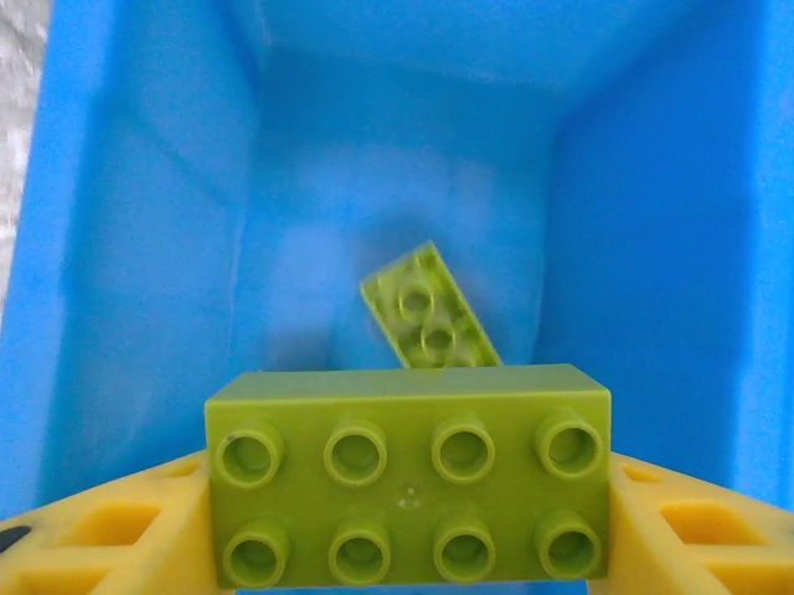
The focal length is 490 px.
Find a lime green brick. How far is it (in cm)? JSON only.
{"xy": [426, 476], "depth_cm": 7.4}
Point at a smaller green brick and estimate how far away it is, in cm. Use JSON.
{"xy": [431, 327], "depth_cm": 17.7}
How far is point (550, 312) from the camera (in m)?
0.199
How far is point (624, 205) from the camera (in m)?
0.156
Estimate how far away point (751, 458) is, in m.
0.101
